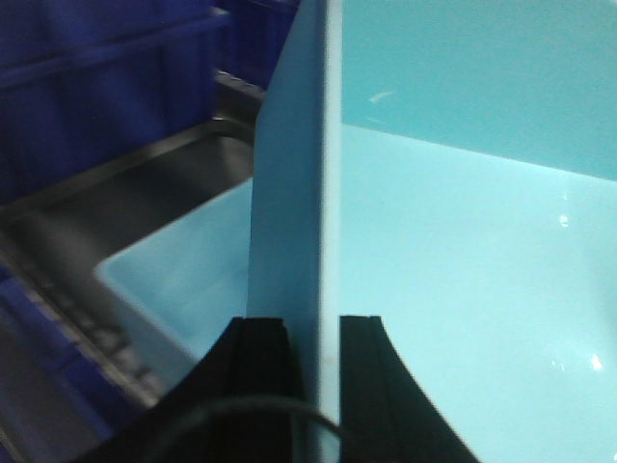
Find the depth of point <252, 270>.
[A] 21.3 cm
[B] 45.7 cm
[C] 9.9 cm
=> A
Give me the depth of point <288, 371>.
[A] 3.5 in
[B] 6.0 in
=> A
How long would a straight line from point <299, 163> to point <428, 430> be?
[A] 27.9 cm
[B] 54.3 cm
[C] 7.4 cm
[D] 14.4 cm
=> C
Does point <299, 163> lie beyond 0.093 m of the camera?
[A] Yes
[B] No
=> A
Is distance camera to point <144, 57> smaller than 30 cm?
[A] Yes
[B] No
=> B
